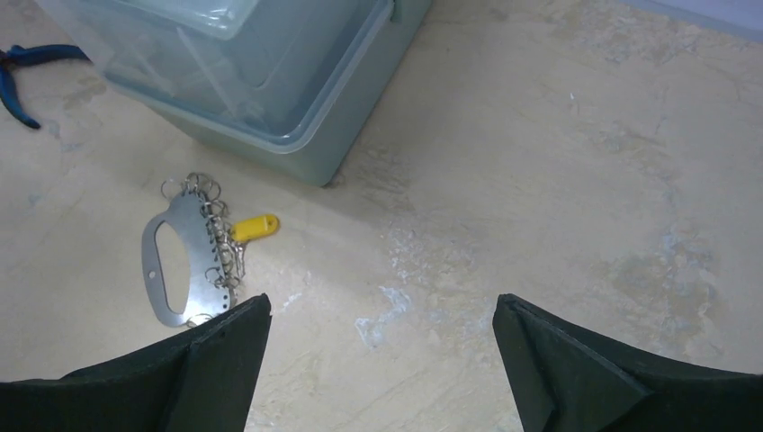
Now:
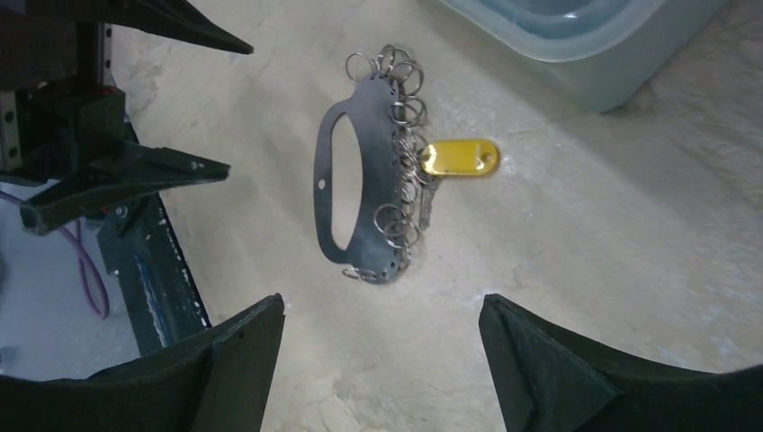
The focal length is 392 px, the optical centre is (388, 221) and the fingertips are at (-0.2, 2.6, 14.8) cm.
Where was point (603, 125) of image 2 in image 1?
[325, 193]
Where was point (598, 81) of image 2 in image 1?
[311, 166]
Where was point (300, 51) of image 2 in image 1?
[113, 188]
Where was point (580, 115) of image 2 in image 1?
[313, 191]
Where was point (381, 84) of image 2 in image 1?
[191, 196]
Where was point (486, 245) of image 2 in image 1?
[283, 271]
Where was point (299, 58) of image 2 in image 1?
[112, 192]
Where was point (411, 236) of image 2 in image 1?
[234, 283]
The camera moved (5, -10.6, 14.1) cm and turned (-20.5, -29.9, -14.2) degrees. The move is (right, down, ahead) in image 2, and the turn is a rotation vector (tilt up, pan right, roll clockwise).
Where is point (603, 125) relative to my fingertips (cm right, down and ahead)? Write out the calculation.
In image 1: (325, 193)
Lens distortion: small
Corrected for the turn = (325, 193) rotated by (20.5, 29.9, 14.2) degrees = (573, 44)
Parallax in y = 44 - 125 = -81 px
Pixels from centre = 44 - 221 = -177 px
Depth = (focal length · move down - pixels from centre · move ahead) / parallax = (392 · (-10.6) - (-177) · 14.1) / (-81) = (-4155.2 - (-2495.7)) / (-81) = -1659.5 / (-81) = 20.5 cm
Right of the camera = (x - centre x) · depth / focal length = (603 - 388) · 20.5 / 392 = 11.2 cm
Down from the camera = (y - centre y) · depth / focal length = (125 - 221) · 20.5 / 392 = -5.0 cm
Offset = (right, down, depth) - fingertips = (11.2, -5.0, 20.5) - (-0.2, 2.6, 14.8) = (11.4, -7.6, 5.7) cm
Between the fingers? no
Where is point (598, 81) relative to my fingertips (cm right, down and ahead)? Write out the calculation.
In image 1: (311, 166)
Lens distortion: small
Corrected for the turn = (311, 166) rotated by (20.5, 29.9, 14.2) degrees = (566, 7)
Parallax in y = 7 - 81 = -74 px
Pixels from centre = 7 - 221 = -214 px
Depth = (focal length · move down - pixels from centre · move ahead) / parallax = (392 · (-10.6) - (-214) · 14.1) / (-74) = (-4155.2 - (-3017.4)) / (-74) = -1137.8 / (-74) = 15.4 cm
Right of the camera = (x - centre x) · depth / focal length = (598 - 388) · 15.4 / 392 = 8.2 cm
Down from the camera = (y - centre y) · depth / focal length = (81 - 221) · 15.4 / 392 = -5.5 cm
Offset = (right, down, depth) - fingertips = (8.2, -5.5, 15.4) - (-0.2, 2.6, 14.8) = (8.4, -8.1, 0.6) cm
Between the fingers? no
